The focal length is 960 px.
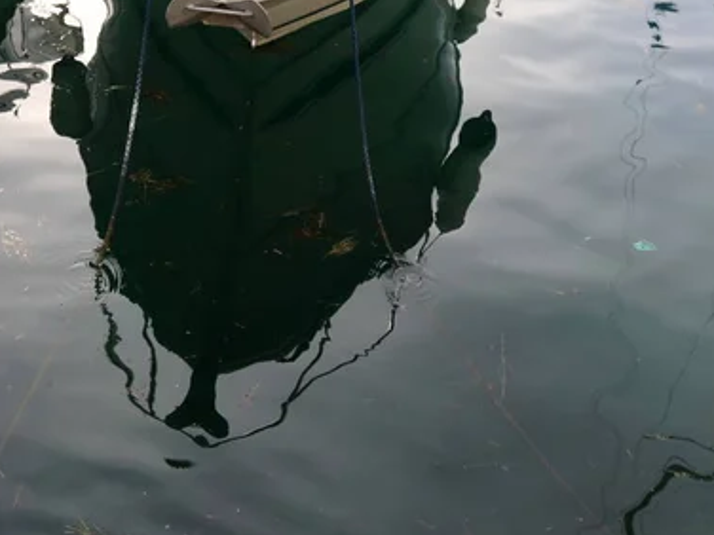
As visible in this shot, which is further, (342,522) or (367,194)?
(367,194)

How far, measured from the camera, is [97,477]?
423 centimetres

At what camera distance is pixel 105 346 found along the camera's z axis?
16.2 feet

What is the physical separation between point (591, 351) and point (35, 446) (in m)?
2.88

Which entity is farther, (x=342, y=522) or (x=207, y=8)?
(x=207, y=8)

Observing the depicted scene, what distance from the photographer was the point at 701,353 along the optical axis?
531 centimetres

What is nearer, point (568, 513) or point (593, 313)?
point (568, 513)

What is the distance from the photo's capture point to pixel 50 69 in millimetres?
7450

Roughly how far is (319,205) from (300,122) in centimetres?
101

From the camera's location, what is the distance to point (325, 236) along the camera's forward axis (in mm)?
5803

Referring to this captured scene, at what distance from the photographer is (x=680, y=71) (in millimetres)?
7994

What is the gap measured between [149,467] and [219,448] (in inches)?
13.3

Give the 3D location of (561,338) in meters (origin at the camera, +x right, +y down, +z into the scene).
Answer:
(1.10, 0.38, 5.30)

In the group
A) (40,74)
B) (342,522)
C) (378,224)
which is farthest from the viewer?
(40,74)

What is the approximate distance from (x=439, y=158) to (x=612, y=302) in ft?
5.79

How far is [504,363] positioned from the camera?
510 cm

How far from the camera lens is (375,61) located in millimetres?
7734

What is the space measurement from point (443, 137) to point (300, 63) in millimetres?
1280

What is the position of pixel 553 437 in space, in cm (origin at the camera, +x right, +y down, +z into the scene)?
(93, 81, 471)

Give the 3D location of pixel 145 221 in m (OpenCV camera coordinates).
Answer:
(-1.30, -0.28, 5.82)

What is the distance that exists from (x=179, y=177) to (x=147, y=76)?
4.63ft

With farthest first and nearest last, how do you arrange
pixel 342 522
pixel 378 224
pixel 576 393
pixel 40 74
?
1. pixel 40 74
2. pixel 378 224
3. pixel 576 393
4. pixel 342 522

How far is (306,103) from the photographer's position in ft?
23.0
